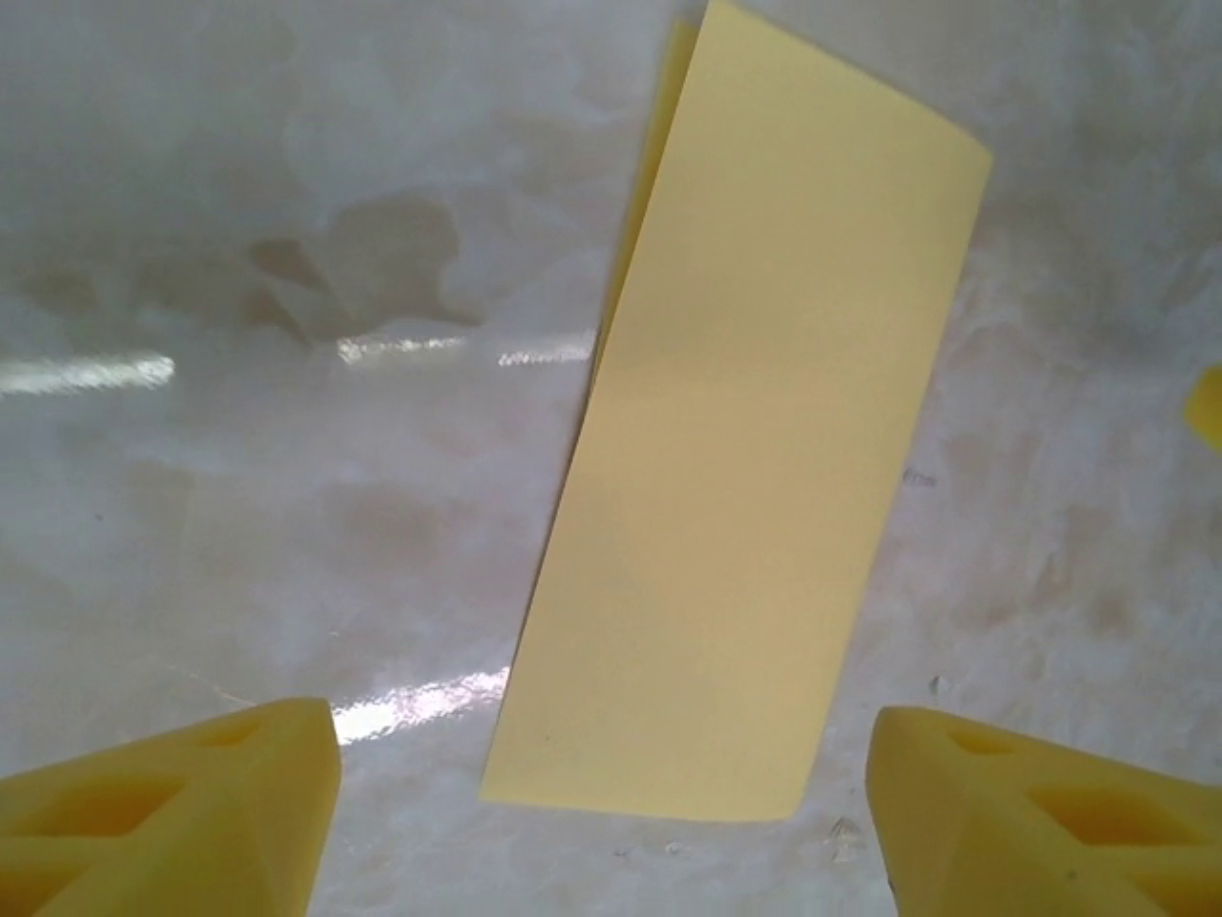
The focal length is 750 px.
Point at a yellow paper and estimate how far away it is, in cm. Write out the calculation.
Position in the image: (757, 396)
Endpoints: (632, 813), (853, 72)
Span in pixels = sqrt((853 - 632)**2 + (813 - 72)**2) = 773 px
Actual span ~ 20.1 cm
Distance from the camera = focal length * actual span / span in pixels = 750 * 20.1 / 773 = 19.5 cm
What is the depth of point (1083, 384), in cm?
24.6
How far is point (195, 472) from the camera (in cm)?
14.3
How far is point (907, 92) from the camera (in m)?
0.197
